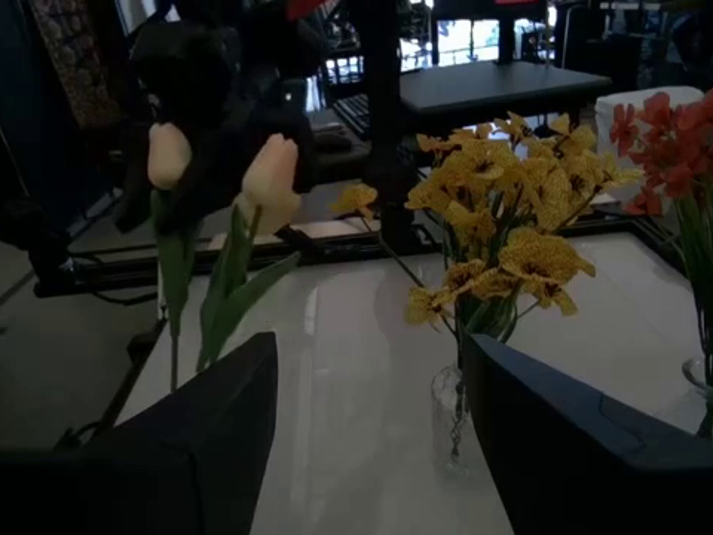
Operator: Point column 710, row 127 vs point column 447, row 495, which is nearer the lens?
Robot: Point column 710, row 127.
Operator: What's the distance from my viewpoint to point column 33, row 431 in millimeters?
Robot: 1641 millimetres.
Operator: Distance of point column 684, row 193 from camera < 500 millimetres? Answer yes or no.
Robot: Yes.
Operator: Need to know the nearer one: point column 691, row 31 or point column 706, row 196.
Robot: Point column 706, row 196.
Operator: I need the actual distance from point column 691, row 31 to point column 447, row 495, not the on-screen one. In millimeters, please.
Robot: 4791 millimetres.
Operator: Estimate the camera's range to point column 269, row 318. In millimeters, please.
Robot: 667 millimetres.
Operator: In three-dimensional space, how far apart are point column 269, row 318 and point column 33, row 431 in millimeters?
Robot: 1516 millimetres.
